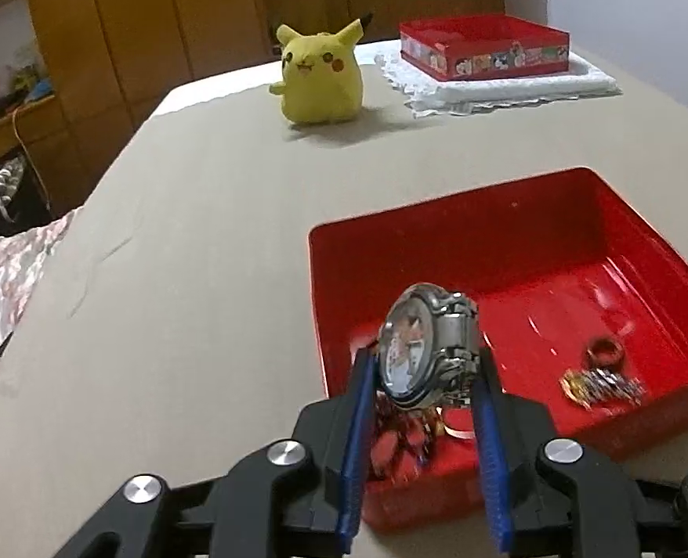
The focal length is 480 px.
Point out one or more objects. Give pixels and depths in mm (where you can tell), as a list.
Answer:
- red tray (501, 207): 387 mm
- silver wristwatch (427, 355): 104 mm
- small ring (603, 353)

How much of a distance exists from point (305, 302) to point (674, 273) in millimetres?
297

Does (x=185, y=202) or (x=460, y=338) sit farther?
(x=185, y=202)

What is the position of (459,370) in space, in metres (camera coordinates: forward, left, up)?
(0.101, -0.025, -0.020)

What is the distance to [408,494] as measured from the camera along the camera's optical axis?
0.218 meters

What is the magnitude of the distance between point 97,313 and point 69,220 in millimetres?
1124

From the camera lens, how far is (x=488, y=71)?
68.4cm

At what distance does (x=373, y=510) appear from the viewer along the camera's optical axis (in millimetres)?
229

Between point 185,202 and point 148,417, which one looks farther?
point 185,202

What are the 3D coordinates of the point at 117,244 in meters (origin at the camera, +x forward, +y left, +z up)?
(0.557, 0.287, 0.037)

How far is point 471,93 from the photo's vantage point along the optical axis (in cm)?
65.3

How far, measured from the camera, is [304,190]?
1.849 feet

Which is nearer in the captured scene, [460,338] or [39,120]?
[460,338]

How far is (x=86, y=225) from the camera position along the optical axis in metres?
0.621

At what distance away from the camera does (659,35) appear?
1168 millimetres

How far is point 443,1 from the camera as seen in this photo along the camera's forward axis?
7.811 feet

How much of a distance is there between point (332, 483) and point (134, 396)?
345 millimetres

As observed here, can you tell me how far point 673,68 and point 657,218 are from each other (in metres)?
1.211
